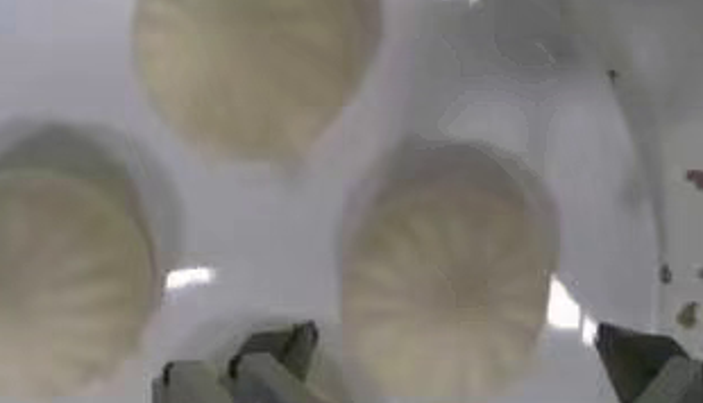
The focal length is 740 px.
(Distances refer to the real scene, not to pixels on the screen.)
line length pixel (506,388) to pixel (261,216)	11.1cm.
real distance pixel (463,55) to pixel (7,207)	16.7cm.
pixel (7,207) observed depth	26.8cm.
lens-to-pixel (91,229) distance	26.9cm.
